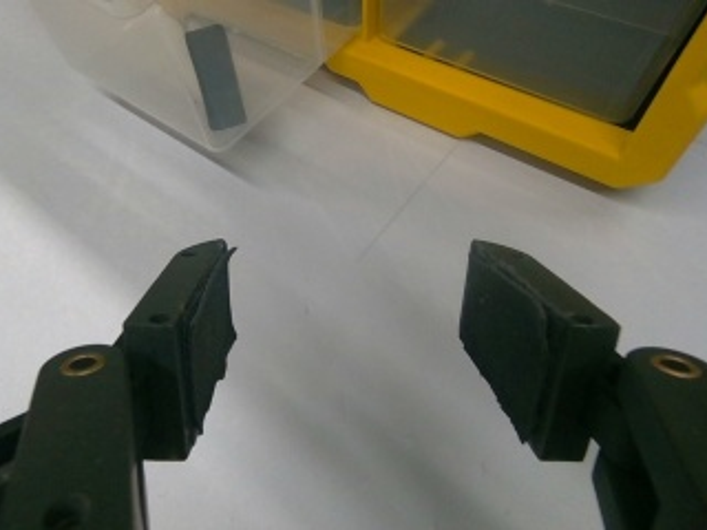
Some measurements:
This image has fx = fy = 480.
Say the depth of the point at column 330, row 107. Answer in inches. Estimated at 9.5in.
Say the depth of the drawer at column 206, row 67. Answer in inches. Estimated at 6.7in.
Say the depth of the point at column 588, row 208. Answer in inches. Estimated at 8.1in.
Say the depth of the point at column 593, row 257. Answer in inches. Estimated at 7.6in.
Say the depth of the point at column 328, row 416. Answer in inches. Estimated at 6.3in.
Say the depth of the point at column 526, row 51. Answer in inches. Estimated at 7.6in.
